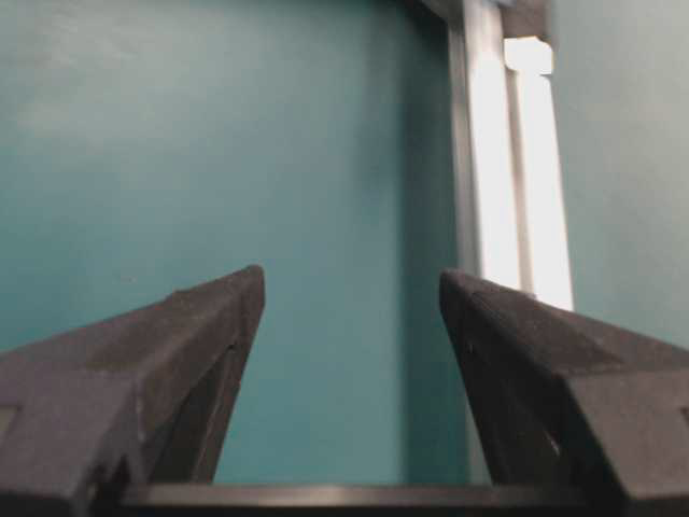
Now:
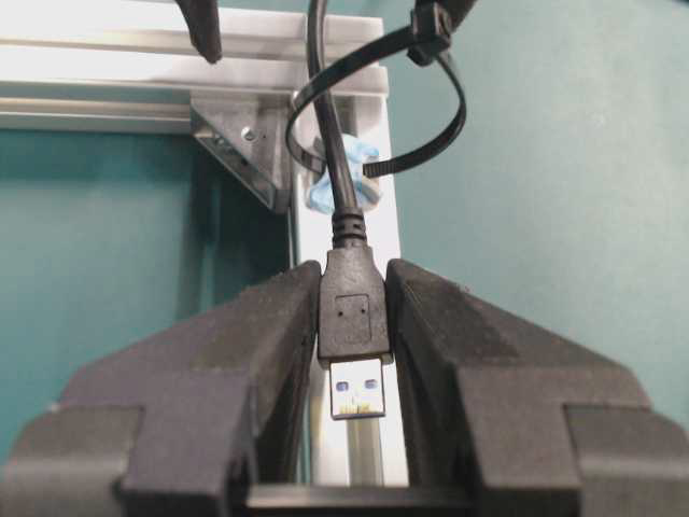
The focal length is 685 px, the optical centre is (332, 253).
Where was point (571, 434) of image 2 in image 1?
on the gripper
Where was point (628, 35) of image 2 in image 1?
out of view
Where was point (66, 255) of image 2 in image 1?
[284, 30]
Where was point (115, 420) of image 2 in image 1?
on the gripper
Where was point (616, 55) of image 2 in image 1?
out of view
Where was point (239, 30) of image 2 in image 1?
out of view
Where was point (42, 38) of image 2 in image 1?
out of view
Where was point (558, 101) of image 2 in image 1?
out of view
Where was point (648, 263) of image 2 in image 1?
out of view
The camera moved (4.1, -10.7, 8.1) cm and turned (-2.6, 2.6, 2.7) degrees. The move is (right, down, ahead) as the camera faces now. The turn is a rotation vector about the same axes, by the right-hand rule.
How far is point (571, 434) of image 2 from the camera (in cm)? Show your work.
Same point in image 1: it moves with the camera, so can't triangulate
Depth ≈ 6.7 cm
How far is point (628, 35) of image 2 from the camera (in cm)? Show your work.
Same point in image 1: out of view, so can't triangulate
Depth ≈ 28.1 cm
